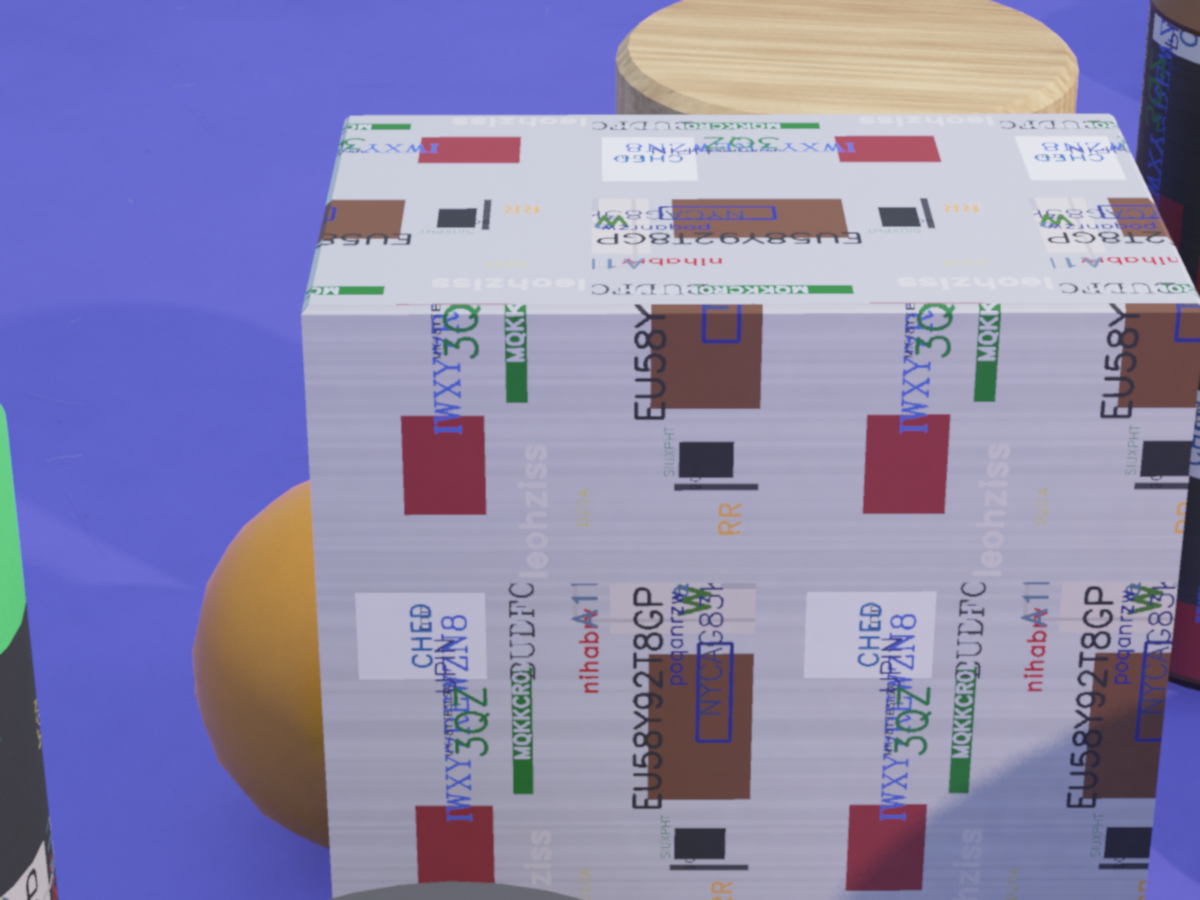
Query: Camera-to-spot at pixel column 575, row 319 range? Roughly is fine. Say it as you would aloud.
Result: Thirty-two centimetres
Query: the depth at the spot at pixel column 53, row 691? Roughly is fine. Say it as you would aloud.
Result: Fifty-four centimetres
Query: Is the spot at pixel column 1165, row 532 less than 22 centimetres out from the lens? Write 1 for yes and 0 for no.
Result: 0
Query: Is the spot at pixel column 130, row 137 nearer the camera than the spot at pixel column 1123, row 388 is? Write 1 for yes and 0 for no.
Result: 0
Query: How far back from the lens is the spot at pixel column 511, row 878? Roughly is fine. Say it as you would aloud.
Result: Thirty-five centimetres
